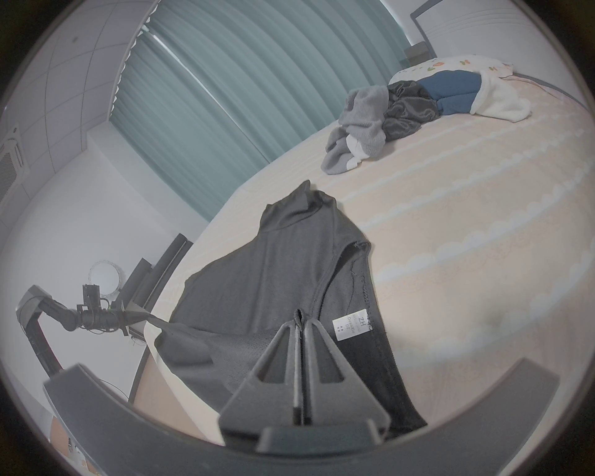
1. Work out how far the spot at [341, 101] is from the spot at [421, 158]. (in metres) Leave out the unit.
1.176
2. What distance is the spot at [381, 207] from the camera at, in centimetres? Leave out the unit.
19.7
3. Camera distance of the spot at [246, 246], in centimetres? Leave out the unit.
36.4
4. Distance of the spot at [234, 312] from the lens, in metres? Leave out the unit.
0.234
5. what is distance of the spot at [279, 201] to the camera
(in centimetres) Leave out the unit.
35.4
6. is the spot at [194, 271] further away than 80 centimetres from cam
nope
